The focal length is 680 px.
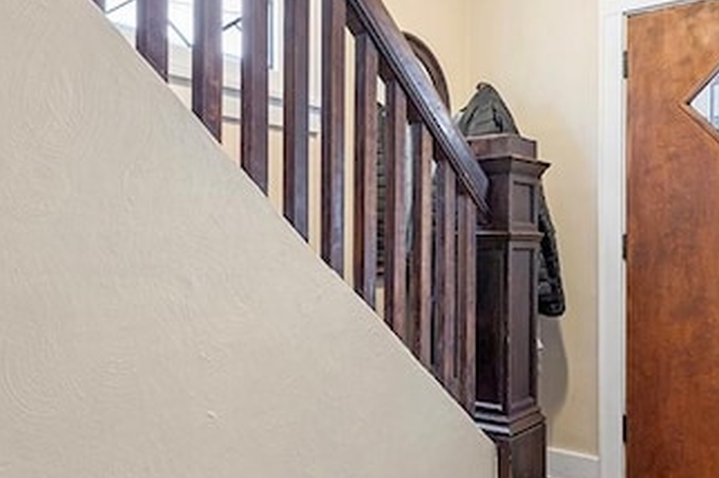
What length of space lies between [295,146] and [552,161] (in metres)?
1.88

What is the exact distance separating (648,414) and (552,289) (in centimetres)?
62

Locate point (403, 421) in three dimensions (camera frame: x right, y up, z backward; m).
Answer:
(0.09, -0.34, -1.27)

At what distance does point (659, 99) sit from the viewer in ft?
7.95

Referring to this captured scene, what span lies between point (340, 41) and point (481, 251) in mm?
576

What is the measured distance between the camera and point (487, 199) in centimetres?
149

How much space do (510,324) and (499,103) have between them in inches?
55.9

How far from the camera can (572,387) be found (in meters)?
2.70

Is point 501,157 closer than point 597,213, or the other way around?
point 501,157

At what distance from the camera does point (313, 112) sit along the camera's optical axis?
2.38 m

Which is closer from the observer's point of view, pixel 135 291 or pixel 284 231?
pixel 135 291

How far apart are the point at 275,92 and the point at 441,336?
3.93 ft

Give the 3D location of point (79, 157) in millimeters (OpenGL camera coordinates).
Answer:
(-310, 93, -856)

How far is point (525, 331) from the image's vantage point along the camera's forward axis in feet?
5.01

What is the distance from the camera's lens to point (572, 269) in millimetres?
2690

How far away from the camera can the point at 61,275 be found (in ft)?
2.77

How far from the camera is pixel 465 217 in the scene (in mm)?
1439

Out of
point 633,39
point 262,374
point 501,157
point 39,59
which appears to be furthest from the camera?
point 633,39

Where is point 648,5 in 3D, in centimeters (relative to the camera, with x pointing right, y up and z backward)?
(111, 90, -244)

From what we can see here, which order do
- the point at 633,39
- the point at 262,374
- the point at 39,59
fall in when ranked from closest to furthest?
the point at 39,59 → the point at 262,374 → the point at 633,39

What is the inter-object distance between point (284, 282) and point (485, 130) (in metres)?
1.74

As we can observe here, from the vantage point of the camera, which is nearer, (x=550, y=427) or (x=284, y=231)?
(x=284, y=231)

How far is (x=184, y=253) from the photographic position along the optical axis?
96 centimetres
